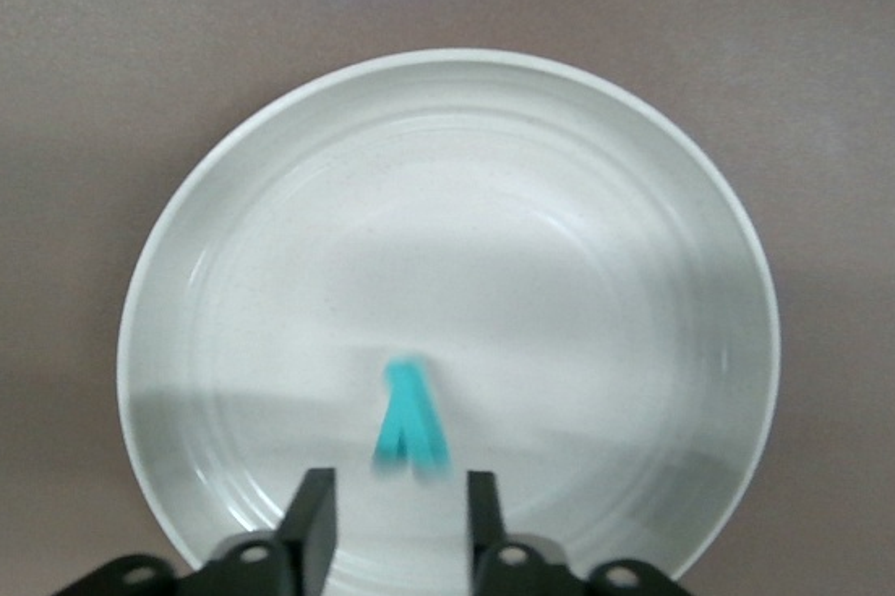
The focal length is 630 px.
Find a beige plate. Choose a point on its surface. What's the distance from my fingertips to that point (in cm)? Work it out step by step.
Where the fingertips would meet: at (403, 509), depth ≈ 16.4 cm
Beige plate: at (247, 297), depth ≈ 19.2 cm
Forward = object depth − fingertip depth = 19.2 − 16.4 = 2.8 cm
Right of the fingertips ≈ -5.0 cm
Down from the fingertips ≈ -5.5 cm
Distance = √(forward² + right² + down²) = √(2.8² + (-5.0)² + (-5.5)²) = 7.9 cm
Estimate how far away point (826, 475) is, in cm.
23.3
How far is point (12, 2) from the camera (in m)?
0.176
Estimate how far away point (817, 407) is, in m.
0.226
